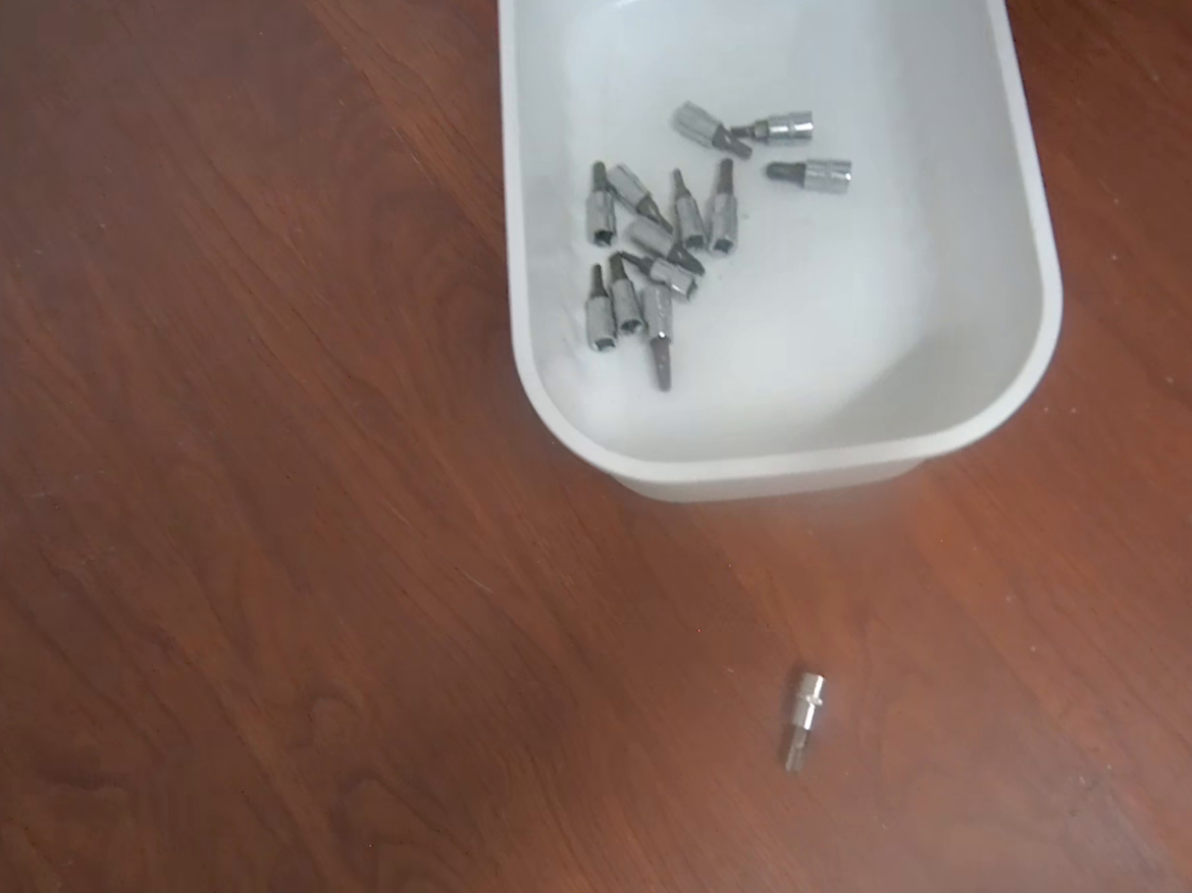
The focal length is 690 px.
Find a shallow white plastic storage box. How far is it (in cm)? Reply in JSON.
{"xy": [869, 332], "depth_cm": 27.6}
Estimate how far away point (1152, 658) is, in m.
0.245
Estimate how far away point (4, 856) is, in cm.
26.2
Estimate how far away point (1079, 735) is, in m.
0.242
